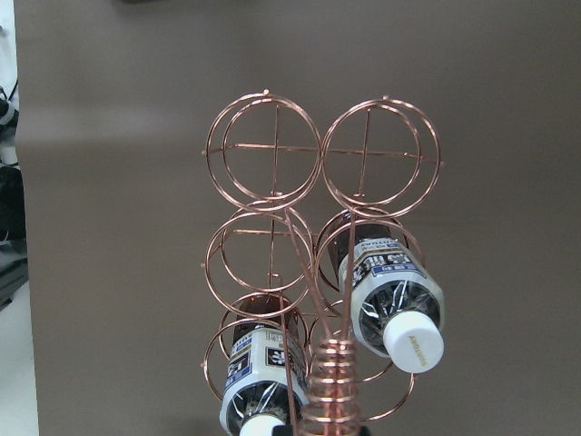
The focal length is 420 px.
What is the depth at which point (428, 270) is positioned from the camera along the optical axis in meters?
0.54

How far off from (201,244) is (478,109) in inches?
15.62

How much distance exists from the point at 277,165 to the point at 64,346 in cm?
41.4

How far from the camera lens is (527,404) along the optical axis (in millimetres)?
542

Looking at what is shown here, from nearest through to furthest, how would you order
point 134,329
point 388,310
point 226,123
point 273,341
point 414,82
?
point 388,310, point 273,341, point 414,82, point 226,123, point 134,329

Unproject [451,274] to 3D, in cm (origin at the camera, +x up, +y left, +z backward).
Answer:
(-6.9, -20.5, -54.0)

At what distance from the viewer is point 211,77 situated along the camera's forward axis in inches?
21.96

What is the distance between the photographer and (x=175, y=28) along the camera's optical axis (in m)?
0.56

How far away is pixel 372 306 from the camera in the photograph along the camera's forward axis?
0.915 ft

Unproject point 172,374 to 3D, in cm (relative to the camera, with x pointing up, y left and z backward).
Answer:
(-22.1, 16.9, -60.4)

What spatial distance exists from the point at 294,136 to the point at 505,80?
0.27m

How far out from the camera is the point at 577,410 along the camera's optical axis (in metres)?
0.54

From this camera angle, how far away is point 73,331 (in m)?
0.62

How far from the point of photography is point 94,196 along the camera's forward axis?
59.5 cm

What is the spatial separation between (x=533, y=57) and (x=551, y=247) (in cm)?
23.2

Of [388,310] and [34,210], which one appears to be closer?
[388,310]

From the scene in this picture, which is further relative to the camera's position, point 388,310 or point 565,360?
point 565,360

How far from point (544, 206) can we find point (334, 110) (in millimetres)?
285

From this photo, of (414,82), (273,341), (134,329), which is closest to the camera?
(273,341)

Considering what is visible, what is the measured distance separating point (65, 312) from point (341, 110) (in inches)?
19.17

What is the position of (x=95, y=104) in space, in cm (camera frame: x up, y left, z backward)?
(15.9, 26.9, -58.2)

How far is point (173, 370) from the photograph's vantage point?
603 millimetres
